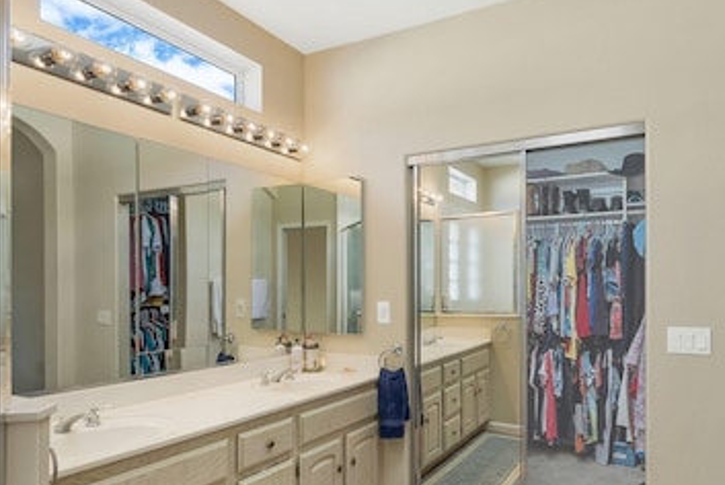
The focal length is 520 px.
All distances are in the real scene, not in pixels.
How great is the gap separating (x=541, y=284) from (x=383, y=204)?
3.32ft

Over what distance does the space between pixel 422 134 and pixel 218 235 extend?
1.25 meters

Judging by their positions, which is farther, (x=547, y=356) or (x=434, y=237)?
(x=434, y=237)

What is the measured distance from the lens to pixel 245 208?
2.90m

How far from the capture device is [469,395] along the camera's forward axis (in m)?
3.03

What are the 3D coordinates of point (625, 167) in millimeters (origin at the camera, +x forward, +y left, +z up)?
(2479, -1255, 341)

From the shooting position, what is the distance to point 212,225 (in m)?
2.68

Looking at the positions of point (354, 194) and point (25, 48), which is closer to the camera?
point (25, 48)

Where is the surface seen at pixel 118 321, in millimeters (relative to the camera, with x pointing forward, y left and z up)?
(2208, 1021, -346)

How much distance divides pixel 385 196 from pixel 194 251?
1130 millimetres

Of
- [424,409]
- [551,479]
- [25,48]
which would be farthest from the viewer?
[424,409]

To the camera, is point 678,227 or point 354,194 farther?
point 354,194

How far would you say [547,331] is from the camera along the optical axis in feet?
8.55

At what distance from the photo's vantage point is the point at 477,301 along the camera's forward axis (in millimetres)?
2988

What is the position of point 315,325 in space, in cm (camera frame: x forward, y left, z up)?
(312, 28, -52)

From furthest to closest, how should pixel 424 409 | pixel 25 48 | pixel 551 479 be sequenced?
pixel 424 409 → pixel 551 479 → pixel 25 48

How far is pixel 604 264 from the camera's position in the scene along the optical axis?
8.18ft

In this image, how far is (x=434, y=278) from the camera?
3093mm

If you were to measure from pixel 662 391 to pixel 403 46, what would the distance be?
90.0 inches

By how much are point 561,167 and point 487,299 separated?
813mm

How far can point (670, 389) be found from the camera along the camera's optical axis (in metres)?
2.22

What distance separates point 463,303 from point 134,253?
5.81ft

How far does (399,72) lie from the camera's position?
123 inches
